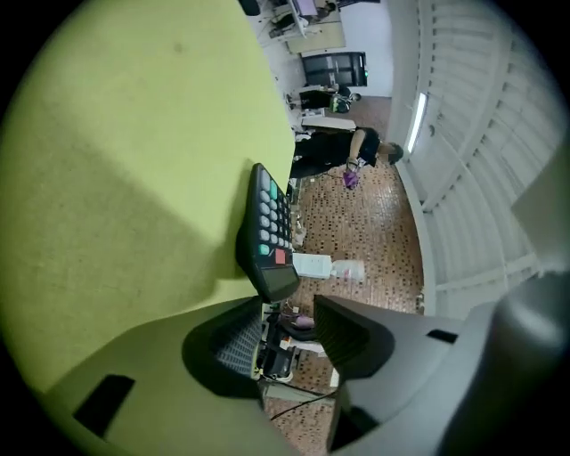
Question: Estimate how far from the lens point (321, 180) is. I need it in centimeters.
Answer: About 296.1cm.

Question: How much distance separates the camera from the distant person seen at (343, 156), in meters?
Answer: About 1.212m.

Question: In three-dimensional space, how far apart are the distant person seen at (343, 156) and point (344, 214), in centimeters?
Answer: About 140.9cm.

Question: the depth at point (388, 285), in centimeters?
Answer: About 169.7cm.

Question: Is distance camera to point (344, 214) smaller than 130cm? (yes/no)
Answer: No.

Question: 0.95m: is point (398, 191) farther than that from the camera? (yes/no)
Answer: Yes.

